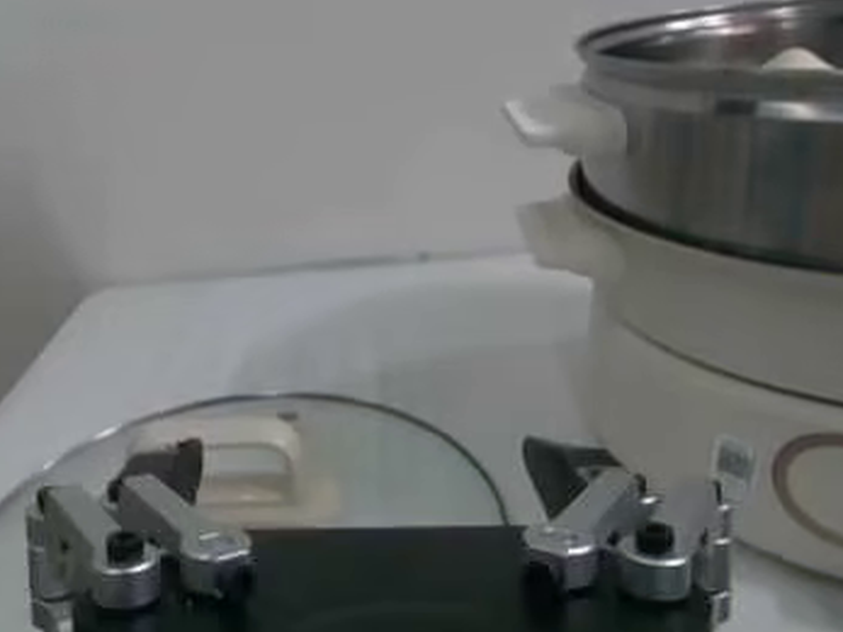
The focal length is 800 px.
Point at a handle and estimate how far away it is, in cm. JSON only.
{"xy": [567, 122], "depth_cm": 36.4}
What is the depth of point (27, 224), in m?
0.749
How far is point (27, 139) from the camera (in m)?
0.720
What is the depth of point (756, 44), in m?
0.474
